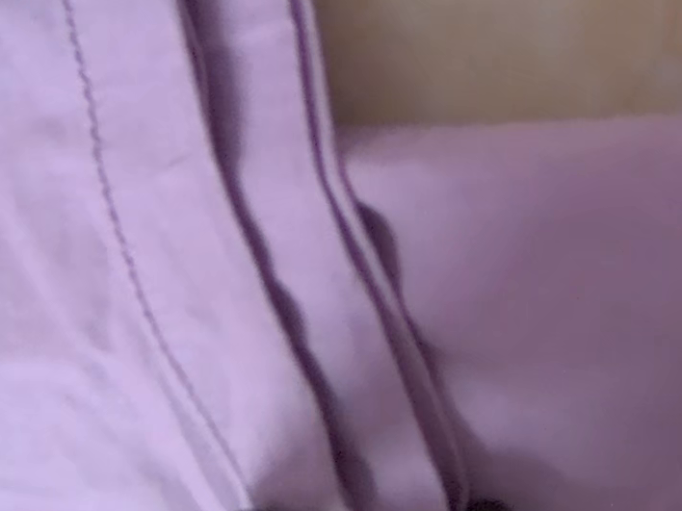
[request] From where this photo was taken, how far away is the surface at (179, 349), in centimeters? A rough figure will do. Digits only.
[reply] 9
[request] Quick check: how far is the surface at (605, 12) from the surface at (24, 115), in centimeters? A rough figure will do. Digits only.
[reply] 8
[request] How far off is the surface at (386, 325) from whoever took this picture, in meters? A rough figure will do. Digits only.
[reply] 0.08
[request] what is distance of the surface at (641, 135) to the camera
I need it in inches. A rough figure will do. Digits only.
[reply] 3
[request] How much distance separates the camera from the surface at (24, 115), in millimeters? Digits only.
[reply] 98
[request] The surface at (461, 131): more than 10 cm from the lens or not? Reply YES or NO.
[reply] NO
